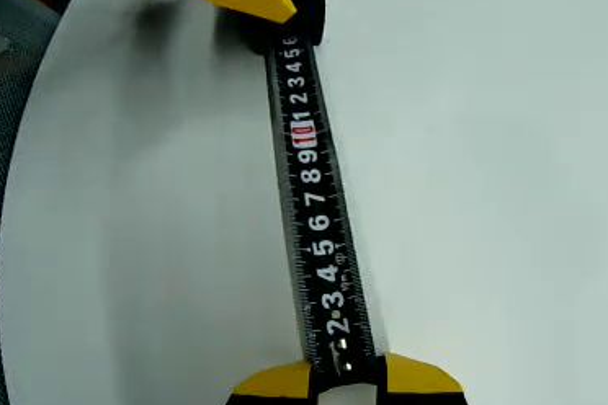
How much jaw opening does the tape measure at <329, 286> require in cm?
2.2
Say the depth of the tape measure at <329, 286>. Answer in cm.
11.2
